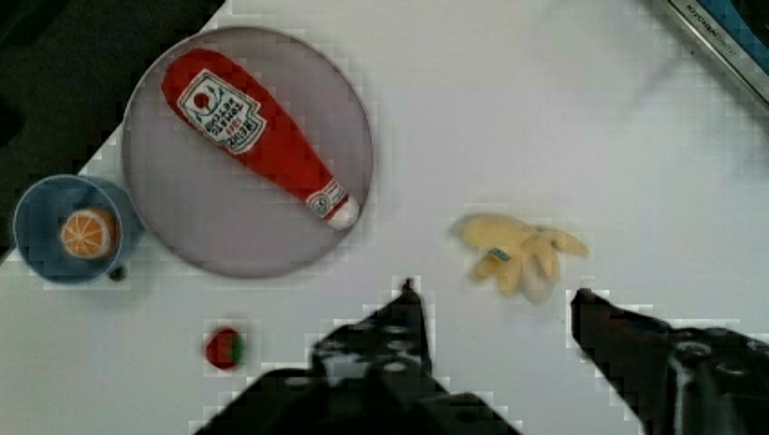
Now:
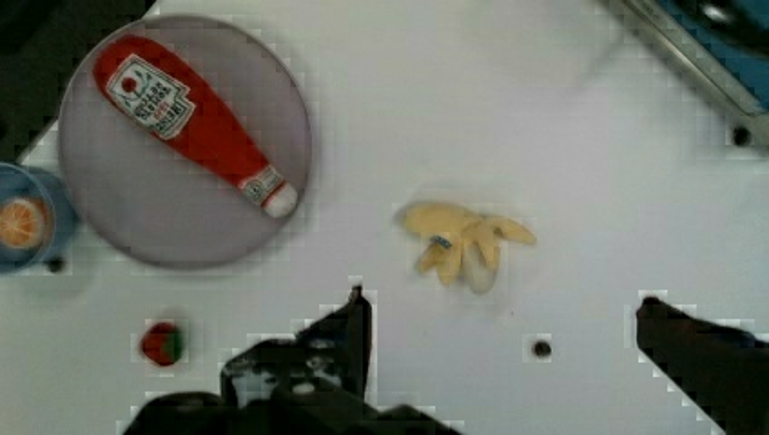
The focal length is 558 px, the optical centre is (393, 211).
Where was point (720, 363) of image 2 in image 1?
on the gripper
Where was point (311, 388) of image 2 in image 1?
on the gripper
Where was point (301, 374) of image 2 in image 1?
on the gripper
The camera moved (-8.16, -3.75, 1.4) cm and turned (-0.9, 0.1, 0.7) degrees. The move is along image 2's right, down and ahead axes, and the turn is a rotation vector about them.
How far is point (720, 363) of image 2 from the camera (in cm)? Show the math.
Match in image 1: it moves with the camera, so can't triangulate
Depth by eye ≈ 13.0 cm
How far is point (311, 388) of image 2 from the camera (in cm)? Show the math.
Match in image 1: it moves with the camera, so can't triangulate
Depth by eye ≈ 10.0 cm
